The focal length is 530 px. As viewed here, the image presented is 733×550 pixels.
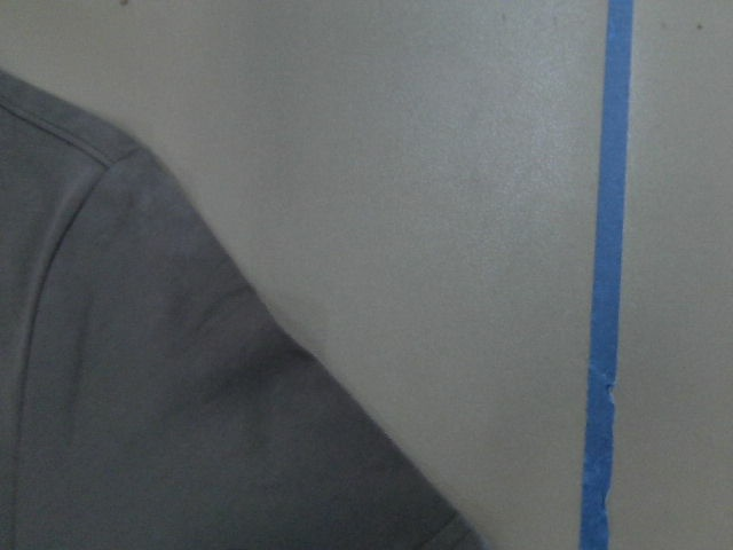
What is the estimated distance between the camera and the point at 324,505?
195 millimetres

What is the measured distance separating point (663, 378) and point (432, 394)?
0.085 m

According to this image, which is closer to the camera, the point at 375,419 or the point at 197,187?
the point at 375,419

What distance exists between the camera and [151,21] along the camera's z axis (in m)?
0.236

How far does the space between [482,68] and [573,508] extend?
0.174 metres

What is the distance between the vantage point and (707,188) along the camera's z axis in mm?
204

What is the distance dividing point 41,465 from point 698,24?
0.317 meters

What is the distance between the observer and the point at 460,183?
21.3cm

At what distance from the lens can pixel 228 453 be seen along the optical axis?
201 mm

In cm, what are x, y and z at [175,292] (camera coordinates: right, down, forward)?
(-7.8, 0.8, 21.4)

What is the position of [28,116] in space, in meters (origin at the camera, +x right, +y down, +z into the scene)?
(-0.150, -0.069, 0.233)

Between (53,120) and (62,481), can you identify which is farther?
(53,120)

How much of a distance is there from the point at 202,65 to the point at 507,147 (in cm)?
13.6

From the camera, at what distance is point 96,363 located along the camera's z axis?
8.32 inches

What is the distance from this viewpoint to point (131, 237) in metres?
0.219

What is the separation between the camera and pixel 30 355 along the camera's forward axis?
21.4 cm

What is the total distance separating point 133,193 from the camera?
223 mm

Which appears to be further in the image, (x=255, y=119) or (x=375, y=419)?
(x=255, y=119)

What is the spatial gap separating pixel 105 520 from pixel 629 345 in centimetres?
20.8

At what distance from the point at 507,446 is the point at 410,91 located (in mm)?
146

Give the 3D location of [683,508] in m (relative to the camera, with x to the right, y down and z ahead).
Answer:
(0.111, 0.083, 0.186)
